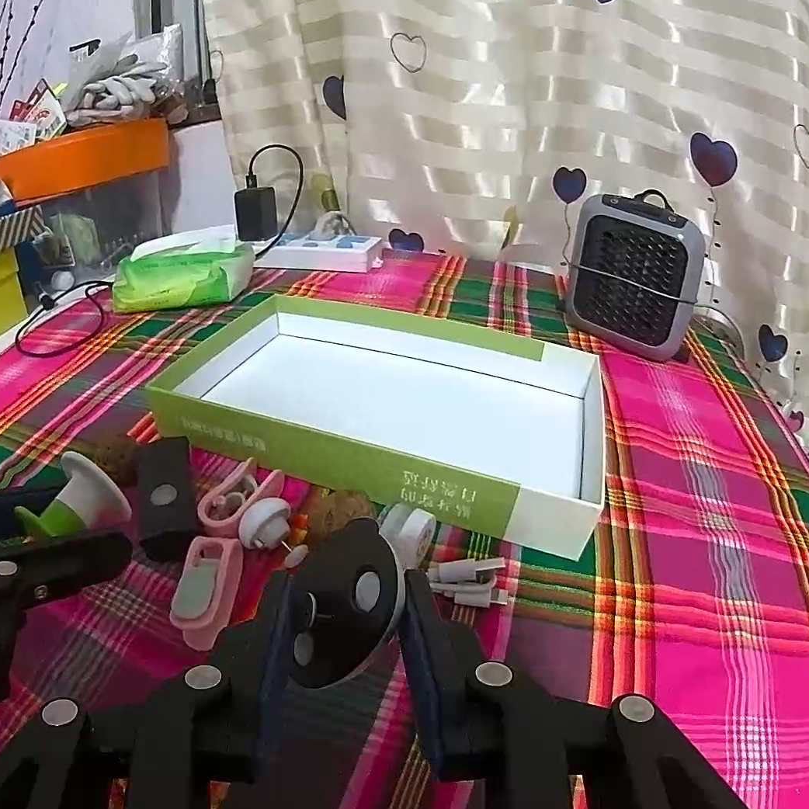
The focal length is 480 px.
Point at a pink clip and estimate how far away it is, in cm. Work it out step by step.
Location: (203, 601)
Edges: (179, 583), (235, 601)
Size in pixels = √((235 − 179)² + (601 − 583)²) = 59 px
Actual size ≈ 2.2 cm
Distance = focal length × actual size ÷ size in pixels = 480 × 2.2 ÷ 59 = 17.9 cm
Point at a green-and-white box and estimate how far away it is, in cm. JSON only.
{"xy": [475, 425], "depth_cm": 27.5}
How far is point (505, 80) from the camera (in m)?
0.390
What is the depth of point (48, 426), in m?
0.292
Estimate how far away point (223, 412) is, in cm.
23.4
